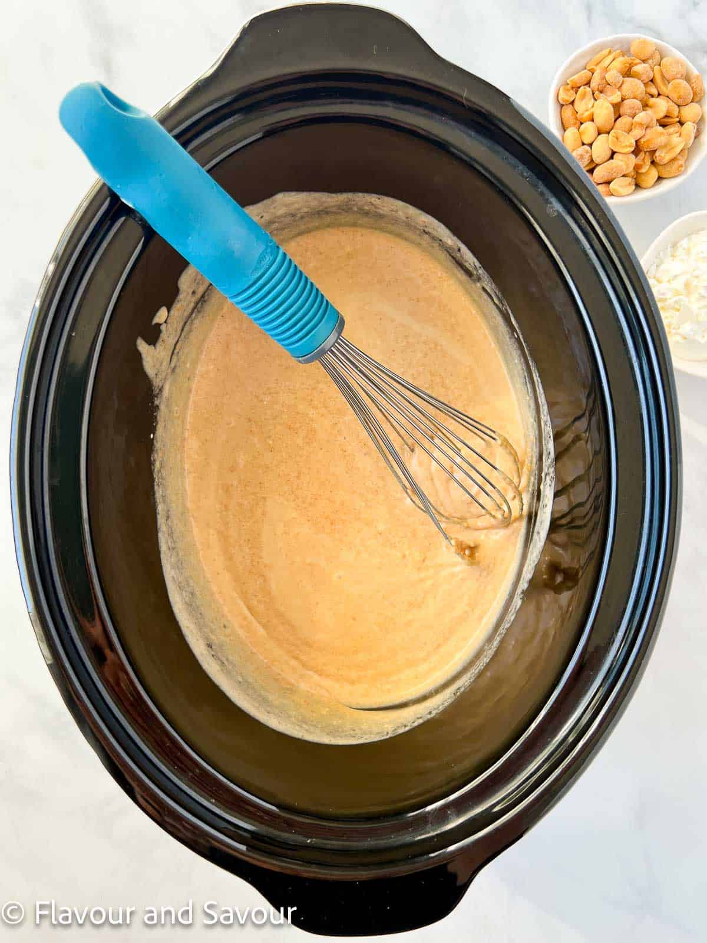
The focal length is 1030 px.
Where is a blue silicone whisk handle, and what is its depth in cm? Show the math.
Position in the image: (198, 218)
Edge pixels: (70, 91), (328, 345)
Size in the image = sqrt((328 - 70)**2 + (345 - 91)**2) = 362 px
True size ~ 11.6 cm
Depth = focal length * true size / size in the image = 1030 * 11.6 / 362 = 33.0 cm
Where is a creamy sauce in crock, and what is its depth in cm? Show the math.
Position in the image: (327, 493)
Edge pixels: (312, 738), (339, 224)
Size in the image = sqrt((339 - 312)**2 + (738 - 224)**2) = 515 px
True size ~ 25.3 cm
Depth = focal length * true size / size in the image = 1030 * 25.3 / 515 = 50.6 cm
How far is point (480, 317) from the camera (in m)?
0.496
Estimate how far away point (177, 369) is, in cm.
49.2
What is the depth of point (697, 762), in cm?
52.8
